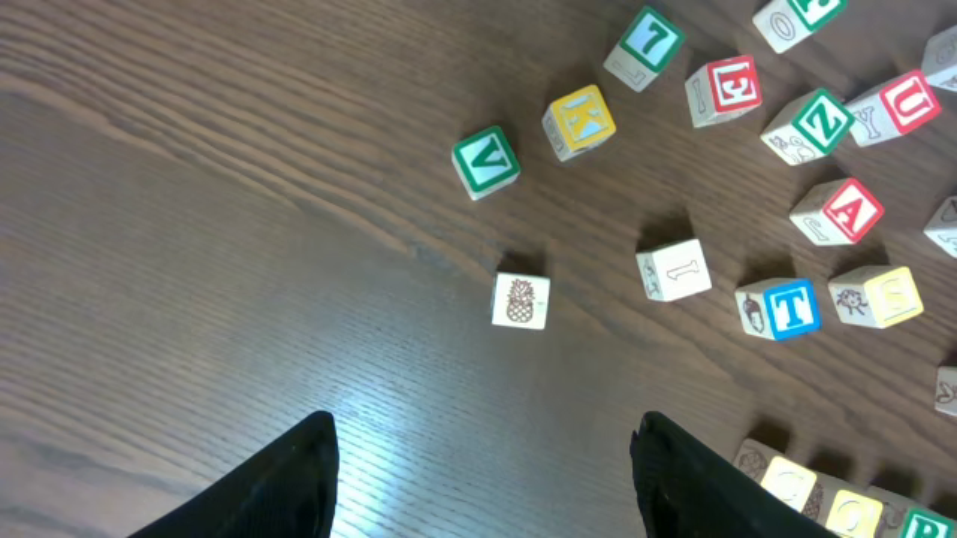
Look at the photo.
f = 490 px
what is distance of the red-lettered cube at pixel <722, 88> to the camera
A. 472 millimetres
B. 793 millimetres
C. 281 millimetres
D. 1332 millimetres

C. 281 millimetres

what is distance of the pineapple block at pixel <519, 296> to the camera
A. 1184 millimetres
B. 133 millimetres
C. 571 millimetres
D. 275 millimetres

D. 275 millimetres

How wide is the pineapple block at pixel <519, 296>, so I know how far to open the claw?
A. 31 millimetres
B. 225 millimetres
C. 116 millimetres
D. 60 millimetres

A. 31 millimetres

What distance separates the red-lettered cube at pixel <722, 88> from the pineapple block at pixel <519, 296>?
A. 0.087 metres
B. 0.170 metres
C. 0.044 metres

B. 0.170 metres

